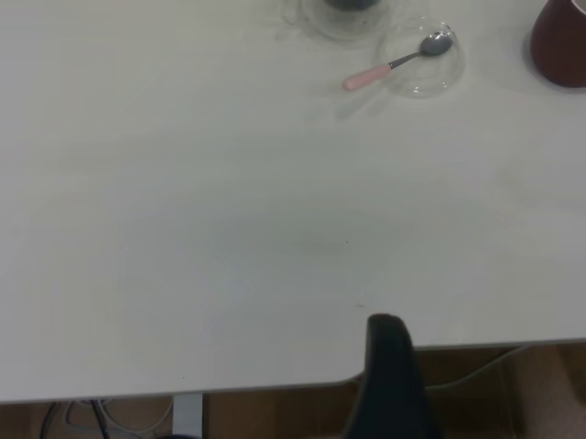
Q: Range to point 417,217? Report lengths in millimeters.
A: 506 mm
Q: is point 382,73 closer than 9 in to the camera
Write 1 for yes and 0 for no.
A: 0
